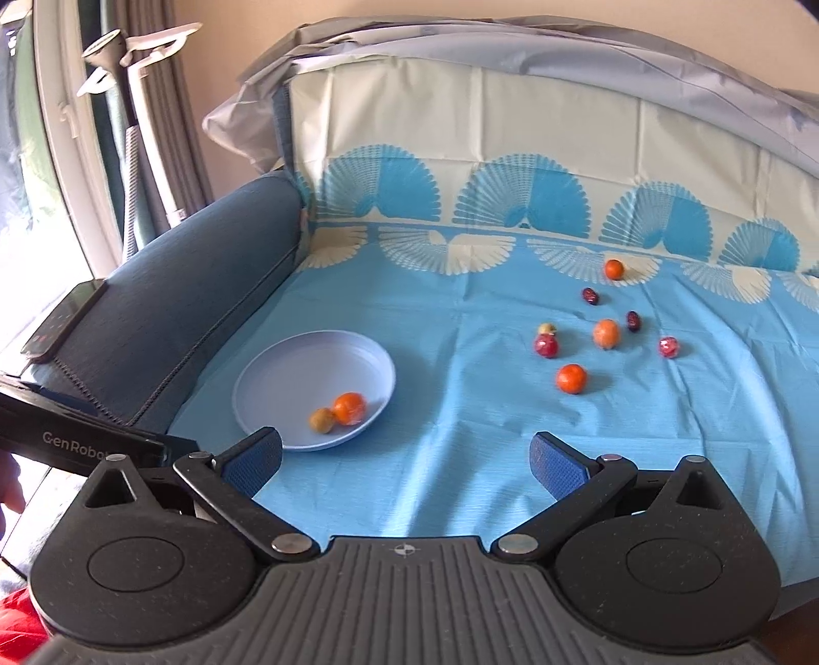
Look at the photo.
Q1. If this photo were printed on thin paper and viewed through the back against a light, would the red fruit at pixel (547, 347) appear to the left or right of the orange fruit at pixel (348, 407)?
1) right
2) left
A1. 2

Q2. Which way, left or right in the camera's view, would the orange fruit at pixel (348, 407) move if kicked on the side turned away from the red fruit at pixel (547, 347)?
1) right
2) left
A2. 1

